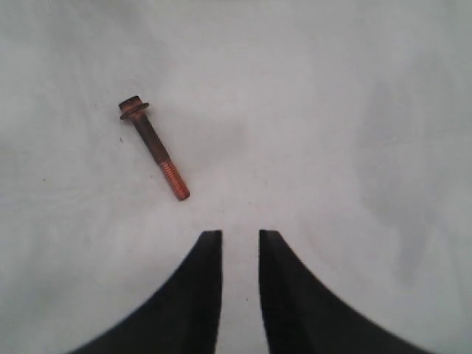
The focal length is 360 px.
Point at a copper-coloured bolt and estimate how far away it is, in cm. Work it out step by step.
Pixel: (153, 147)
Opposite edges: (128, 98), (172, 191)
Size in the image = √((172 − 128)² + (191 − 98)²) = 103 px
Actual size ≈ 6.7 cm
Distance = focal length × actual size ÷ size in the image = 360 × 6.7 ÷ 103 = 23.4 cm
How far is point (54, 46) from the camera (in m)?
0.226
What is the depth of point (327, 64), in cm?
33.2
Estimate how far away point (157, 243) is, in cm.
23.8
